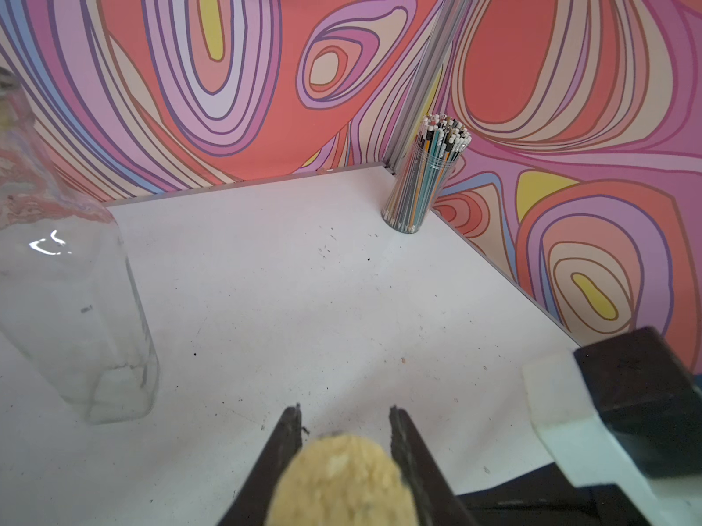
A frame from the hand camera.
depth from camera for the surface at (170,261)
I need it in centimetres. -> about 37.4 centimetres
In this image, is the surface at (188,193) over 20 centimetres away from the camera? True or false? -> true
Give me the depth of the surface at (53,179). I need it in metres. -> about 0.130 metres
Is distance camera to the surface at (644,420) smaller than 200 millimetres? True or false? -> true
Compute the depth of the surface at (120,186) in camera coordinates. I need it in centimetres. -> about 42.9 centimetres
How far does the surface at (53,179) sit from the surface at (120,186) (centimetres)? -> about 37.2 centimetres
